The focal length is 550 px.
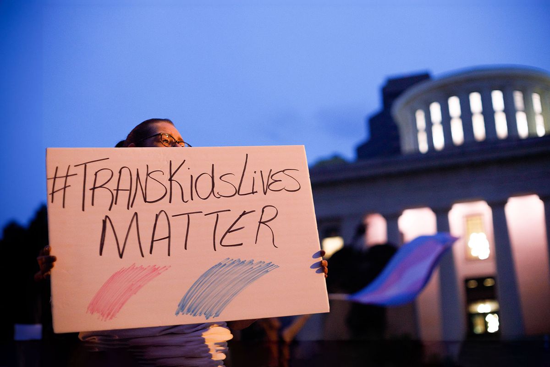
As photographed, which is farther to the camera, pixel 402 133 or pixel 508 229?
pixel 402 133

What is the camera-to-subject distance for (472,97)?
4191cm

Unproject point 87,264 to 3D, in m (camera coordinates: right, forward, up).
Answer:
(-0.89, 2.62, -0.38)

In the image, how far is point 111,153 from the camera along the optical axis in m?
2.87

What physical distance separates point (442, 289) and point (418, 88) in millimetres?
18536

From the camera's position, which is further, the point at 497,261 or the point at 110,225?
the point at 497,261

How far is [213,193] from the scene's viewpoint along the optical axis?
2.92 metres

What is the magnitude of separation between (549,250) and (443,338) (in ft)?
26.1

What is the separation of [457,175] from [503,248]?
16.1 ft

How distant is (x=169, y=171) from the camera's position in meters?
2.92

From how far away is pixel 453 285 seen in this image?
3167 centimetres

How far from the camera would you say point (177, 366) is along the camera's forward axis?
2.52 m

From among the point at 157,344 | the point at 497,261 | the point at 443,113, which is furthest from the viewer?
the point at 443,113

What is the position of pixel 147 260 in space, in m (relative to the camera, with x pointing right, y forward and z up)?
(-0.62, 2.69, -0.37)

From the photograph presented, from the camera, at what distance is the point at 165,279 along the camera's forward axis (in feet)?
8.79

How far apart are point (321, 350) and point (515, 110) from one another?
2708 cm

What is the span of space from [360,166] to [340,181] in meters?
1.65

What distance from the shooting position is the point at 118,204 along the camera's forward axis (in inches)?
109

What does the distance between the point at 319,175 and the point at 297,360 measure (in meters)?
16.9

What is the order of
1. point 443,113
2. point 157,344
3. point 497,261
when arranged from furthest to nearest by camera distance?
point 443,113 > point 497,261 > point 157,344

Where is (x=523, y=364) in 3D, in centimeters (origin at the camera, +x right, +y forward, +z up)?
(779, 1733, -569)

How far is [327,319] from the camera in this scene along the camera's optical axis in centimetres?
3438

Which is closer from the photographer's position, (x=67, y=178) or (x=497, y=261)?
(x=67, y=178)
